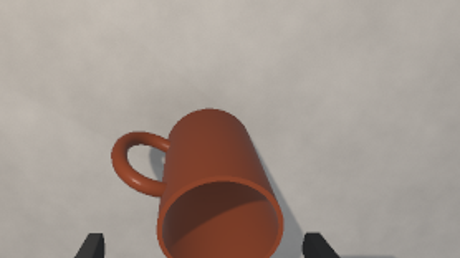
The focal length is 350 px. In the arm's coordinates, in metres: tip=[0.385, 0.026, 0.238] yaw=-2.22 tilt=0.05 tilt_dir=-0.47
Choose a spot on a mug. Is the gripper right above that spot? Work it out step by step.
Mug: pixel (210, 212)
Where the gripper would land: (195, 120)
Gap right in the picture ≈ 0.013 m
Gap up in the picture ≈ -0.060 m
Picture right, in the arm's axes = (cos(yaw), sin(yaw)) = (cos(-2.22), sin(-2.22)) = (-0.605, -0.797)
Picture up, in the arm's axes = (-sin(yaw), cos(yaw)) = (0.797, -0.605)
Move = gap right × picture right + gap up × picture up = 0.013 × (-0.605, -0.797) + (-0.060) × (0.797, -0.605) = (-0.056, 0.026) m
New position = tip + move = (0.385, 0.026) + (-0.056, 0.026) = (0.329, 0.052) m
Distance to move = √((-0.056)² + 0.026²) = 0.062 m
Lined up (within 0.02 m)? 0.062 ≥ 0.02, so no
